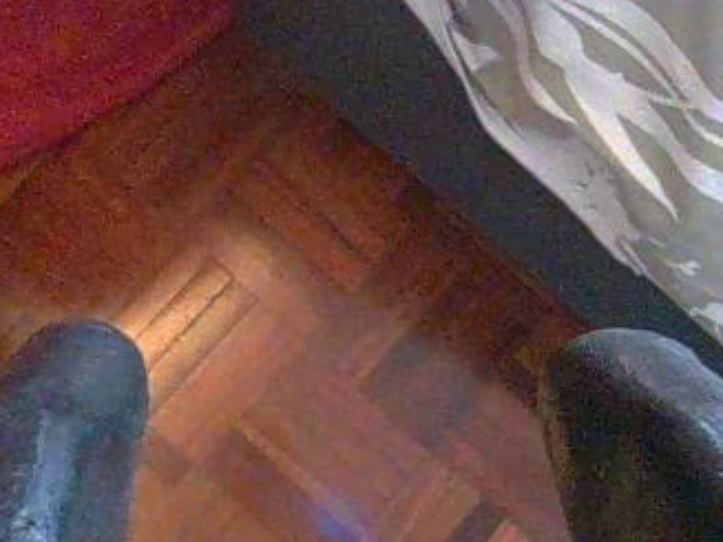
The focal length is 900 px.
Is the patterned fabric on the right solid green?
No, it has a pale, wavy pattern in white and grey.

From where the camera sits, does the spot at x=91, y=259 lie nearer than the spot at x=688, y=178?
No

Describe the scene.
The camera looks down at a brown wooden floor with two dark, rounded gripper fingers at the lower edges. Something red is in the top left corner, and fabric with a pale wavy pattern lies over a dark edge on the right.

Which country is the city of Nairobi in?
Nairobi is in Kenya.

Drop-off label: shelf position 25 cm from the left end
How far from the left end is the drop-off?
The drop-off is 25 cm from the left end.

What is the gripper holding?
Nothing

